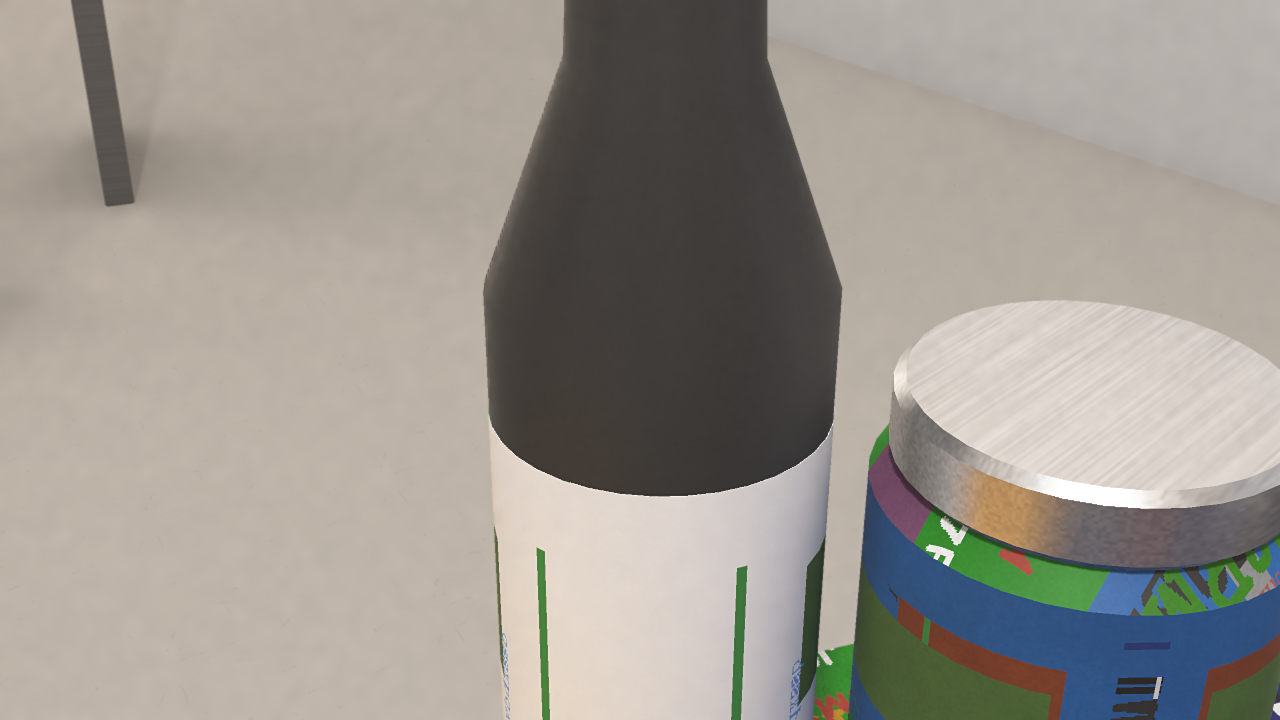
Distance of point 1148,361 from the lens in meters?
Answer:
0.28 metres
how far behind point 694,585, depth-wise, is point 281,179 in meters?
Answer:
2.72 metres
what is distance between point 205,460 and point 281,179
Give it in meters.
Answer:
1.00 metres
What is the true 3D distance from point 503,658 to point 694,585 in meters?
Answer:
0.05 metres
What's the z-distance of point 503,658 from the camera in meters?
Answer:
0.29 metres
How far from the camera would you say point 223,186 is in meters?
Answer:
2.95 metres
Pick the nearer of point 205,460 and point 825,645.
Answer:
Point 825,645
